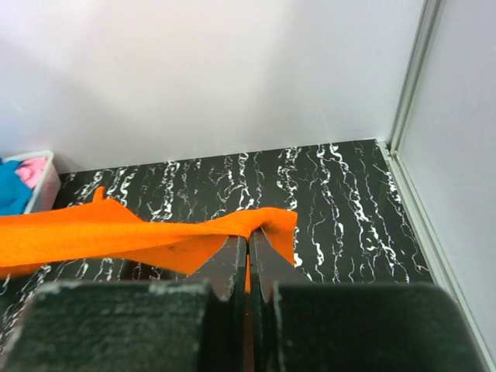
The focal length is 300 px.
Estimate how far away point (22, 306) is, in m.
0.676
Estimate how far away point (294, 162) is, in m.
0.833
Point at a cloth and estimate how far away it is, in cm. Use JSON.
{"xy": [29, 170], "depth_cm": 81.7}
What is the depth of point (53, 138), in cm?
84.1
